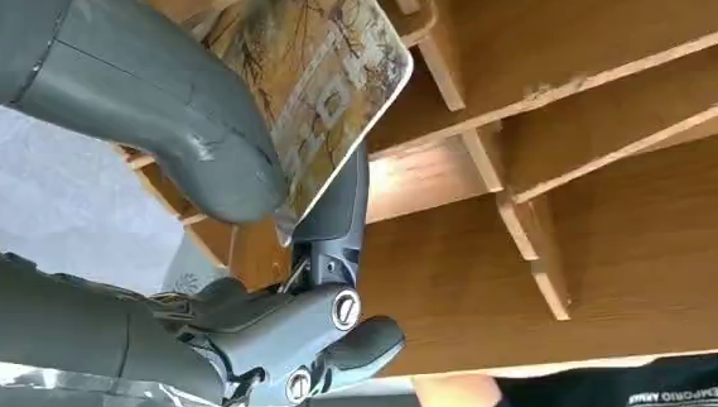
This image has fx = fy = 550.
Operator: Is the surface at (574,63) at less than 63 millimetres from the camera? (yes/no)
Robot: no
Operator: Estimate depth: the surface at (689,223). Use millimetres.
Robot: 171 millimetres
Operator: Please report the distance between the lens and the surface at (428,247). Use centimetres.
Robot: 21.0 centimetres
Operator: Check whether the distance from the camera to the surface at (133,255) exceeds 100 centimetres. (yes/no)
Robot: yes
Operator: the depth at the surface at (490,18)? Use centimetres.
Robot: 14.0 centimetres
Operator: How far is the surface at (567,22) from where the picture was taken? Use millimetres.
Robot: 127 millimetres
